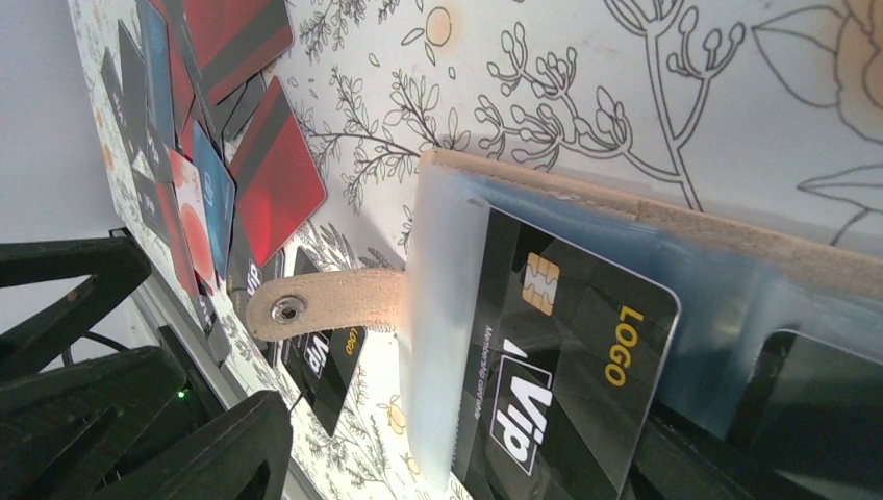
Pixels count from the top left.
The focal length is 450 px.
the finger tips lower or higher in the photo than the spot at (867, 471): higher
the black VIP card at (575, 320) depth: 83 millimeters
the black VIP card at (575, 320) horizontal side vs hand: right
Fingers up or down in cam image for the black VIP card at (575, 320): up
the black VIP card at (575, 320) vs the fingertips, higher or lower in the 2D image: higher
